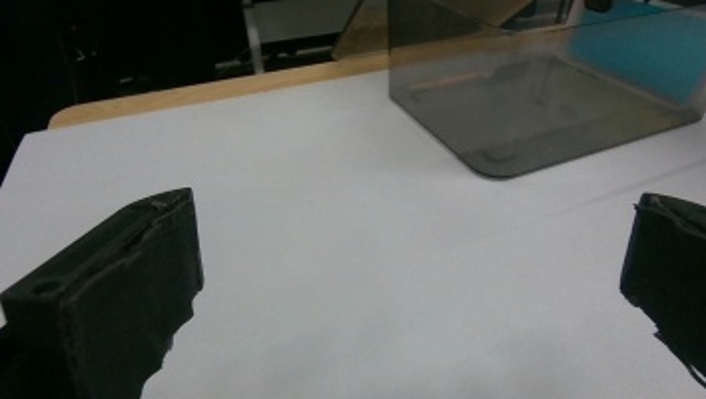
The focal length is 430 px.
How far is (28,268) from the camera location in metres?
0.25

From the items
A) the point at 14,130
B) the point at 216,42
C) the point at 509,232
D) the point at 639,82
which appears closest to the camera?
the point at 509,232

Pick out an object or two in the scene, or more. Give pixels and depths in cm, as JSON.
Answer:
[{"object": "phone", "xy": [645, 42], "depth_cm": 26.3}]

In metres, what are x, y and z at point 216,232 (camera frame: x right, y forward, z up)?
(-0.081, 0.261, -0.019)

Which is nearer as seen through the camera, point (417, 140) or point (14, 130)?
point (417, 140)

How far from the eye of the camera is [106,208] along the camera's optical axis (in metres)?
0.28

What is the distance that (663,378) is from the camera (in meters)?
0.18

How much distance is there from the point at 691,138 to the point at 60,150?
1.606ft

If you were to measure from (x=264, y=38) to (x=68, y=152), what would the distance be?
1481mm

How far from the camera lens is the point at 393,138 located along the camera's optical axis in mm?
338

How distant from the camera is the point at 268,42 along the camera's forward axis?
1.72 meters

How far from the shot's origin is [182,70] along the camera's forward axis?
1648 mm

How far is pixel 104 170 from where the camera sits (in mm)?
319

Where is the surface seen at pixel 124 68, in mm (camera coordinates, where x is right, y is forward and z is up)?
(-891, 1712, 511)

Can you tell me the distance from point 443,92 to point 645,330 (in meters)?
0.19

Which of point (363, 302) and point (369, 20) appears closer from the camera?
point (363, 302)

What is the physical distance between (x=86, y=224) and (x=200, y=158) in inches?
3.43

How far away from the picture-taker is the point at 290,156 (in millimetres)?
324
